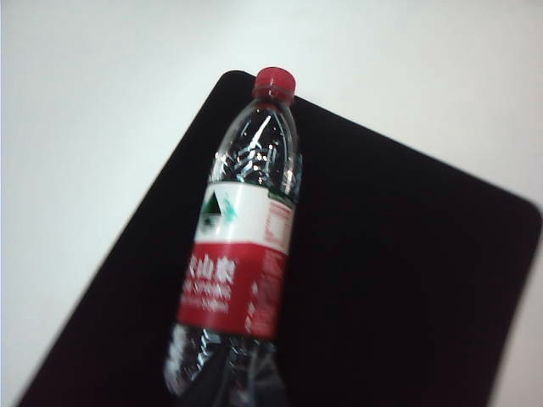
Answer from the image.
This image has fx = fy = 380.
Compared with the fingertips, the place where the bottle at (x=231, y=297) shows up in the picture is higher.
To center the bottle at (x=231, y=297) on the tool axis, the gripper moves 0.7 inches to the left and 2.9 inches down.
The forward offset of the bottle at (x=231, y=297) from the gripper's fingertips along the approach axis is 4.0 inches.
